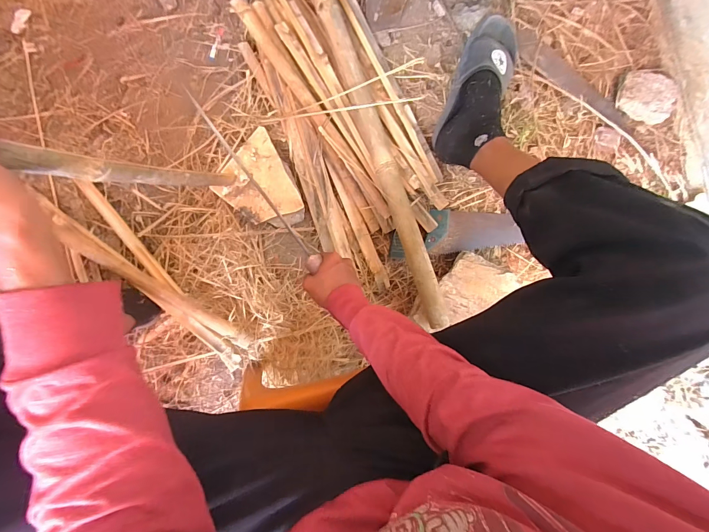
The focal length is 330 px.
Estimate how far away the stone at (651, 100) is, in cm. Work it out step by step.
Edges: (615, 97), (680, 97)
True size ≈ 13.4 cm
Apparent size = 680 − 615 = 65 px
Distance = focal length × true size ÷ apparent size = 330 × 13.4 ÷ 65 = 68.0 cm
